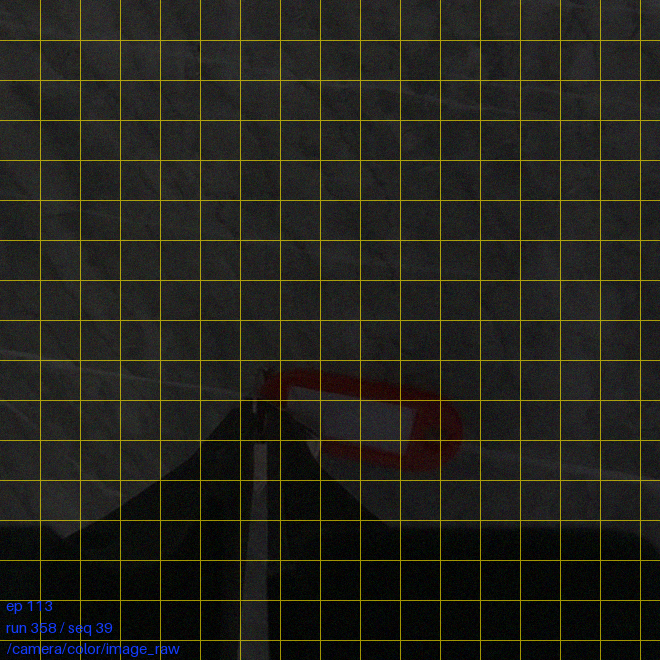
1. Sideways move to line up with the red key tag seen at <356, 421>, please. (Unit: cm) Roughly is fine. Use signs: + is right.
2
